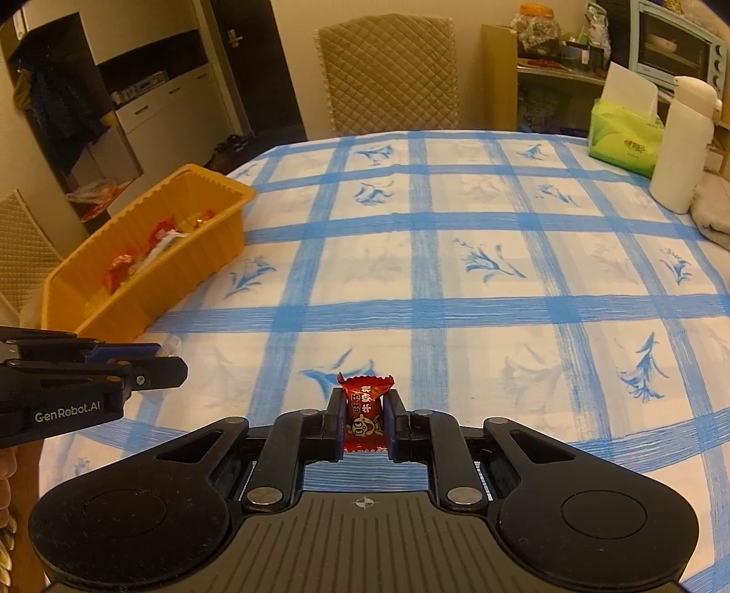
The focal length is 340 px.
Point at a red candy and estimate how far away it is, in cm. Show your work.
Position in the image: (364, 413)
Opposite edges: (362, 451), (365, 375)
Apparent span = sqrt((365 - 362)**2 + (451 - 375)**2) = 76 px
Real span ~ 3.2 cm
Depth = focal length * real span / apparent span = 340 * 3.2 / 76 = 14.3 cm
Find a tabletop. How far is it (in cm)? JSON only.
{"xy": [456, 256], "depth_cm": 29.4}
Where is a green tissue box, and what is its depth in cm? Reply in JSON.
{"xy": [625, 137], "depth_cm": 32.9}
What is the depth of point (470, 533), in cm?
4.6
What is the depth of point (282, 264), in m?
0.323
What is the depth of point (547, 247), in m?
0.285
